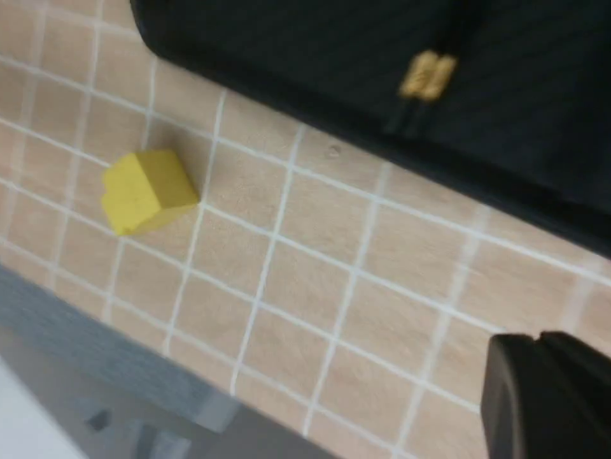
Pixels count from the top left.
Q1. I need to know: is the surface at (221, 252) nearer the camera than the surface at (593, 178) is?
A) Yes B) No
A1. B

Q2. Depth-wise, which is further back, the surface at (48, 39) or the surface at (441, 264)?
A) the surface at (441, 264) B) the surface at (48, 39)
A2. B

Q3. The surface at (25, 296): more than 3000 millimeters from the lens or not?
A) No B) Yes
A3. A

